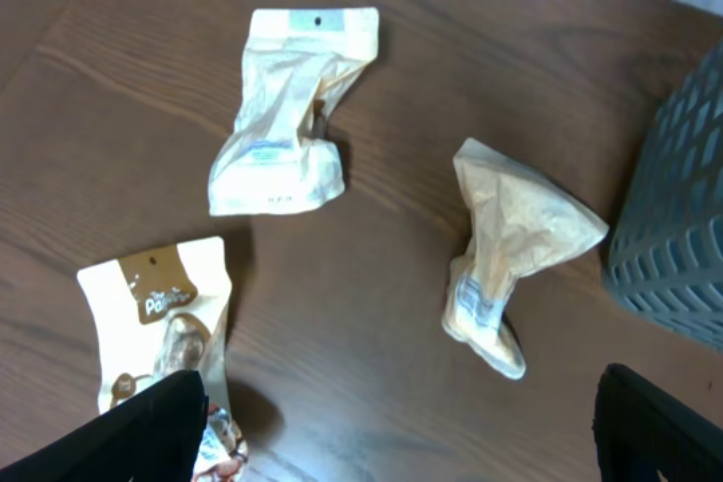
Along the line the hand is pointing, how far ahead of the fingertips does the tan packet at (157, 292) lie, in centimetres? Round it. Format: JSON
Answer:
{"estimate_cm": 26}
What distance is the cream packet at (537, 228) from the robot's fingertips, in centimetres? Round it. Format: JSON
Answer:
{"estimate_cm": 33}
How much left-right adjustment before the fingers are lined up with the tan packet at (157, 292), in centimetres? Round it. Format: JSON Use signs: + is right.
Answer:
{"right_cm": -20}
